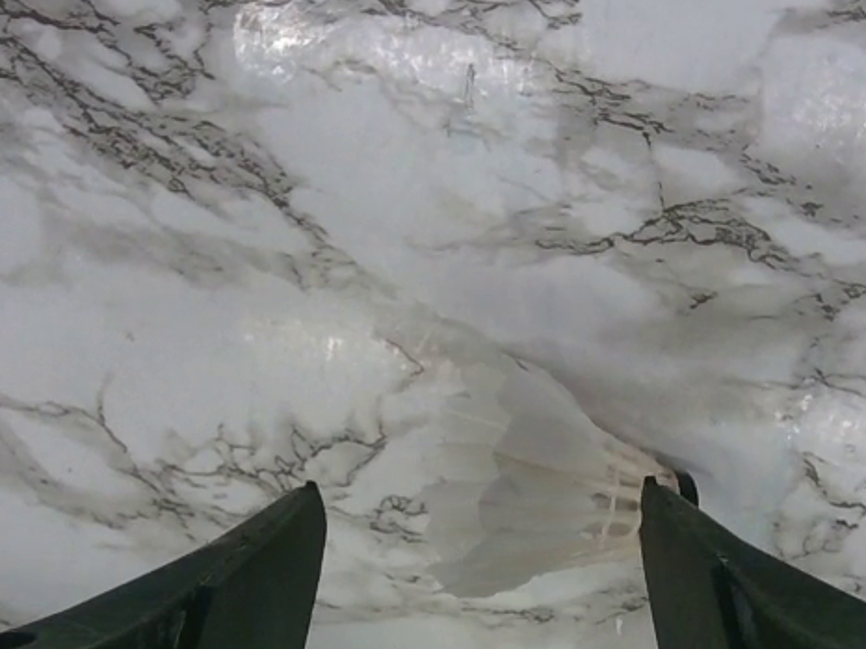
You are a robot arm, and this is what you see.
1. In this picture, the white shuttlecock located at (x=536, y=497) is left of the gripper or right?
right
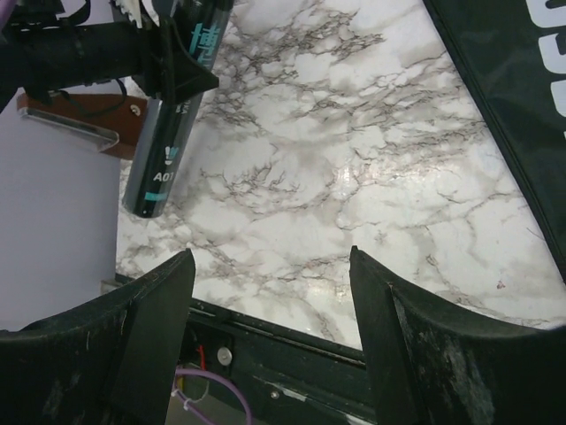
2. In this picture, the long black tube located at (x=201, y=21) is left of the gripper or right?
left
